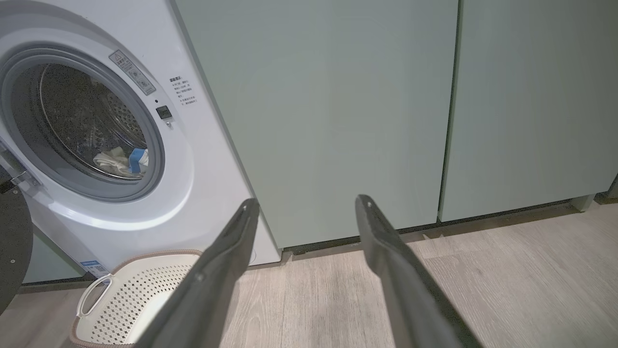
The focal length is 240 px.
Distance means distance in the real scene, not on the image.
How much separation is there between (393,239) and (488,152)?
538mm

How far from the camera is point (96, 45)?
1.202ft

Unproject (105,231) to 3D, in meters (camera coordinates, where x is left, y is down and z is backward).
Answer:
(0.509, 0.144, -0.578)

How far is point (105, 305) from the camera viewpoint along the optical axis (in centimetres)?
55.6

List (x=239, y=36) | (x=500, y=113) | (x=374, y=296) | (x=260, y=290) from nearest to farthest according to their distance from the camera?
(x=239, y=36) → (x=500, y=113) → (x=374, y=296) → (x=260, y=290)

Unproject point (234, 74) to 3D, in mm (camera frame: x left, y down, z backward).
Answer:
(118, -165, -385)

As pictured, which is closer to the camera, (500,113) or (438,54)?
(438,54)

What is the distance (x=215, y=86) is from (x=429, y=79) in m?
0.37

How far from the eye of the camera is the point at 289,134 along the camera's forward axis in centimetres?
44.7

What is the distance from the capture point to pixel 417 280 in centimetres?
6.7

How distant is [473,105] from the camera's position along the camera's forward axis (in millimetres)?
427

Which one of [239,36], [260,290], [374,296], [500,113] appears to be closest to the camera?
[239,36]

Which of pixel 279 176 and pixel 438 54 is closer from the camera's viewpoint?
pixel 438 54

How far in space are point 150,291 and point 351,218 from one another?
1.975 ft

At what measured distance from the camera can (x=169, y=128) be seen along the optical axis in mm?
452

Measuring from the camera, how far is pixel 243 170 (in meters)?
0.50

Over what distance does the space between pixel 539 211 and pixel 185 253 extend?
0.98 meters

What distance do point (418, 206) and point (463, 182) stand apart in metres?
0.11

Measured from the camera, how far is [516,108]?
430 millimetres

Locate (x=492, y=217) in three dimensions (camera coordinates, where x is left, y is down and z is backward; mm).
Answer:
(-541, 123, -667)

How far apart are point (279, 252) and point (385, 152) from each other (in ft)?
1.28

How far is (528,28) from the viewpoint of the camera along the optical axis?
0.36m
